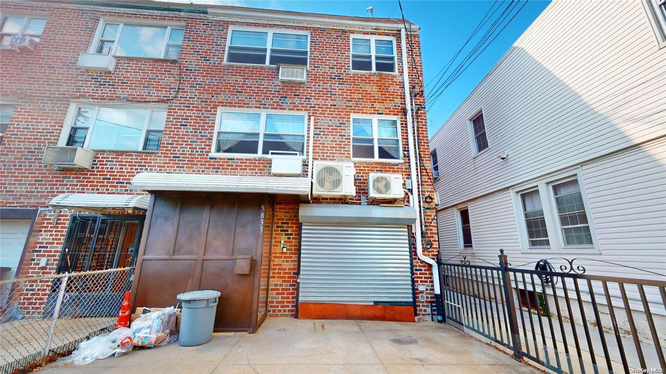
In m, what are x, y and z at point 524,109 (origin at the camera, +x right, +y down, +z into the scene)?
(5.51, -2.22, 7.09)

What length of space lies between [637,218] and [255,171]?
7716 millimetres

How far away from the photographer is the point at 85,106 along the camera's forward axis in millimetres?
6250

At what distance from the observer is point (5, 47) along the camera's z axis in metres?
6.38

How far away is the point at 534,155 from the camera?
6598 mm

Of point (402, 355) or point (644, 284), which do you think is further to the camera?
point (402, 355)

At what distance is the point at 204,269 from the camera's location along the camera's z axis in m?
4.65

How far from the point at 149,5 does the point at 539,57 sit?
10907 mm

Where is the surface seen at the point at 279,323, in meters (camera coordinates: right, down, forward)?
(-1.06, 2.70, 4.87)

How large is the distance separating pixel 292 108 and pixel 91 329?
5.98m

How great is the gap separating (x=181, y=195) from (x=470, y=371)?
220 inches

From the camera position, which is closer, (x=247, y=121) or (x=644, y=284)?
(x=644, y=284)

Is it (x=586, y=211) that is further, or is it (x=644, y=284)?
(x=586, y=211)

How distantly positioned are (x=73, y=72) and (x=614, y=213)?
12.8 meters

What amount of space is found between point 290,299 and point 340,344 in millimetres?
1772

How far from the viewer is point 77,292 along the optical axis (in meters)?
5.08

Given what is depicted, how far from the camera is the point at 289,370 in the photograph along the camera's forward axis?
3.11 meters

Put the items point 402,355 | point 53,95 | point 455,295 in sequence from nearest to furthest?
point 402,355 → point 455,295 → point 53,95

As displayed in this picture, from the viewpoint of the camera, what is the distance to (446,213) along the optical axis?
10.7 m

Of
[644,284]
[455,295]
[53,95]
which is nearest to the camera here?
[644,284]

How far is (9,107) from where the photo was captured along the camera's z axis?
6109 millimetres

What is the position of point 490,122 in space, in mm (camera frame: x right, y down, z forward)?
(5344, -2181, 8375)

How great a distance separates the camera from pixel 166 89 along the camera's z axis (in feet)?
21.0
